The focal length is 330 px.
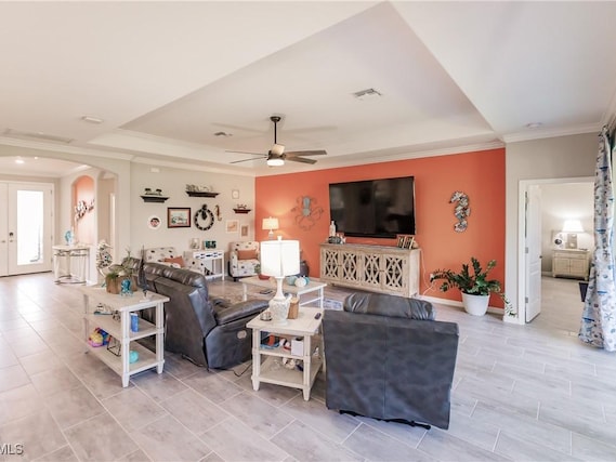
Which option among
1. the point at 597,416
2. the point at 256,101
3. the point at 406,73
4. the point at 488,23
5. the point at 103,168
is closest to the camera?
the point at 488,23

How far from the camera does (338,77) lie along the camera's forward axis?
10.8ft

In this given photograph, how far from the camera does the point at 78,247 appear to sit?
7085 millimetres

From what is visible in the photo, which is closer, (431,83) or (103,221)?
(431,83)

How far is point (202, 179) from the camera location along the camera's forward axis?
7.39 m

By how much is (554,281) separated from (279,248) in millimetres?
7519

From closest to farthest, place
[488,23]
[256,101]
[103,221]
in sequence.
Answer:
1. [488,23]
2. [256,101]
3. [103,221]

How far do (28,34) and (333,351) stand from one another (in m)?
2.83

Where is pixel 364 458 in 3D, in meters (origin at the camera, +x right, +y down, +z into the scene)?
(0.34, 1.38, 2.02)

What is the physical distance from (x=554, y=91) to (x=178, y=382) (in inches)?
169

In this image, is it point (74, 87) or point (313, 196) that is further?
point (313, 196)

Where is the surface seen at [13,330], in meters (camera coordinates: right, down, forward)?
(-3.73, 1.26, 4.02)

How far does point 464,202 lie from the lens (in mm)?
5362

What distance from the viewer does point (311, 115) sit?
4443 mm

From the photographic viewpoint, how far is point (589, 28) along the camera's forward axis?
2.12m

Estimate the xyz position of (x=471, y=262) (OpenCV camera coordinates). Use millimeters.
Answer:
(2580, 497, 5338)

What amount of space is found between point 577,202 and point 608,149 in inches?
211

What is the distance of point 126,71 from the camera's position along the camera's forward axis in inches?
99.1

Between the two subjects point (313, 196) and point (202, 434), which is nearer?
point (202, 434)

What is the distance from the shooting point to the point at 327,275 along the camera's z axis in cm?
645

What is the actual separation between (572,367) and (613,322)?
0.85 metres

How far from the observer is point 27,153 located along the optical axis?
4660mm

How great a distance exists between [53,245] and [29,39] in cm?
812
